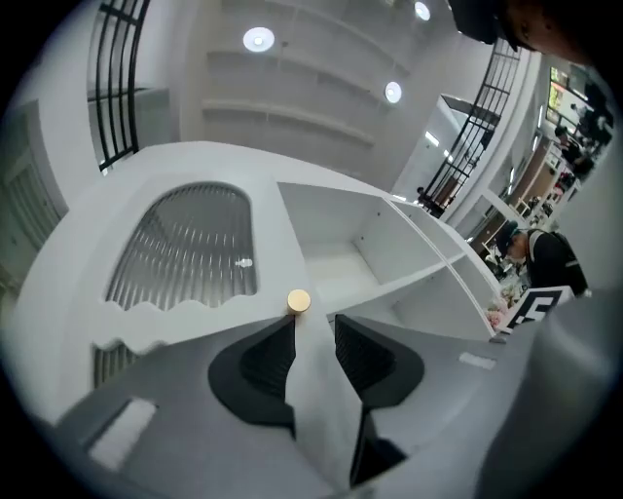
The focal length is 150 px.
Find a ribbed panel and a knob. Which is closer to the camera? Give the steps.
Ribbed panel: at (190, 248), depth ≈ 14.3 cm
Knob: at (298, 301), depth ≈ 12.1 cm
Comparison: 12.1 < 14.3
Closer: knob
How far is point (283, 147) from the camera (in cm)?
362.1
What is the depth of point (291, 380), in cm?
8.7
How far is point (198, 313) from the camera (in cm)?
10.0
